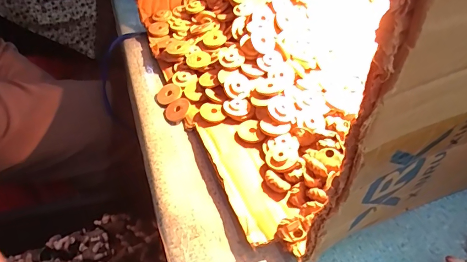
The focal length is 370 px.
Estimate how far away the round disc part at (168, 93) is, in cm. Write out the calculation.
Endpoints: (156, 101), (180, 87)
Actual size ≈ 3.0 cm
Size in the image = √((180 − 156)² + (101 − 87)²) = 28 px
Depth = focal length × actual size ÷ size in the image = 370 × 3.0 ÷ 28 = 39.6 cm
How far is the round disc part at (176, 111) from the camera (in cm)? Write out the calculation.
Endpoints: (164, 110), (188, 110)
Actual size ≈ 2.4 cm
Size in the image = 188 − 164 = 24 px
Depth = focal length × actual size ÷ size in the image = 370 × 2.4 ÷ 24 = 37.0 cm
